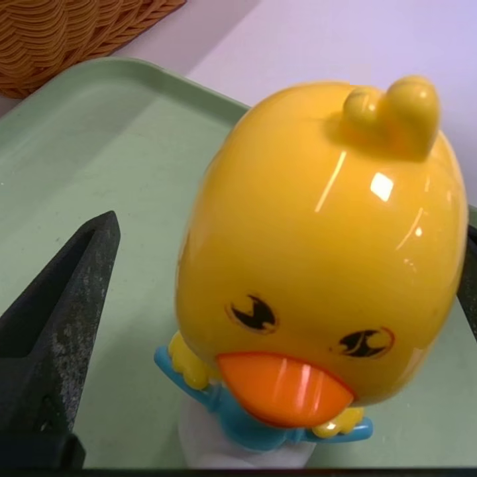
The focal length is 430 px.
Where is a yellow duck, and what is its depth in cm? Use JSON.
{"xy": [321, 259], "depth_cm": 5.6}
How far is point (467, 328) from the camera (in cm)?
17.5
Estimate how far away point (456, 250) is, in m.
0.063
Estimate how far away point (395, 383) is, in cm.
6.9
